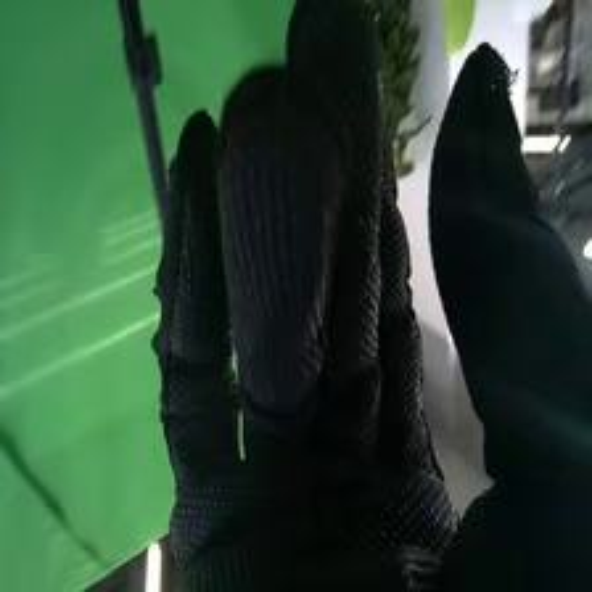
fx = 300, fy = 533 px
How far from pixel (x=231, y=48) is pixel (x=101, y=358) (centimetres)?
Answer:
~81.2 cm
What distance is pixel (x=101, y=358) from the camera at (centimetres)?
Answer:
Approximately 112.4 cm.
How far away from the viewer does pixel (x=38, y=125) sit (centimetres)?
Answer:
It's 93.1 cm away.
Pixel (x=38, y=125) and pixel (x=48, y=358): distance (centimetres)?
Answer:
approx 45.2 cm
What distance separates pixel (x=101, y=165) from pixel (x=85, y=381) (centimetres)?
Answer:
Looks like 46.7 cm.
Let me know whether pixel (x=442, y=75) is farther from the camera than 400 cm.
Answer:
no
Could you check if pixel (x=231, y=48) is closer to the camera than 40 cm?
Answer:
no
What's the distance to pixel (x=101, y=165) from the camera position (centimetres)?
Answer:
Estimated at 101.2 cm.
